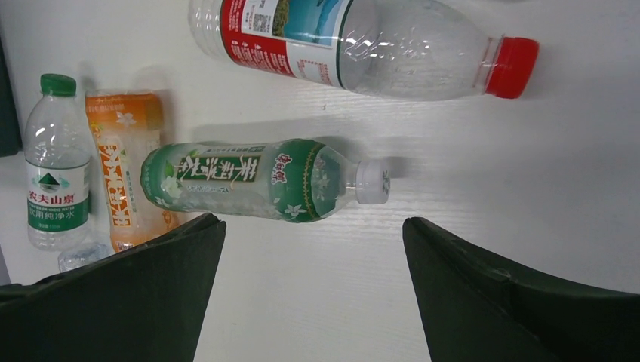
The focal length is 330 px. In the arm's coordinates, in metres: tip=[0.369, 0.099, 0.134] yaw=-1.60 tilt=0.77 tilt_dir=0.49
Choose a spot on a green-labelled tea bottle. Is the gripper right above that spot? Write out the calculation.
Green-labelled tea bottle: pixel (287, 180)
Going straight down, the gripper lands at: (367, 181)
Error right in the image ≈ -0.049 m
Error up in the image ≈ 0.001 m
Image right, in the arm's axes = (cos(yaw), sin(yaw)) = (cos(-1.60), sin(-1.60)) = (-0.029, -1.000)
Image up, in the arm's axes = (-sin(yaw), cos(yaw)) = (1.000, -0.029)
Move = error right × image right + error up × image up = -0.049 × (-0.029, -1.000) + 0.001 × (1.000, -0.029) = (0.002, 0.049) m
Target = tip + move = (0.369, 0.099) + (0.002, 0.049) = (0.371, 0.148) m
Distance to move = √(0.002² + 0.049²) = 0.049 m
Lined up (within 0.02 m)? 0.049 ≥ 0.02, so no
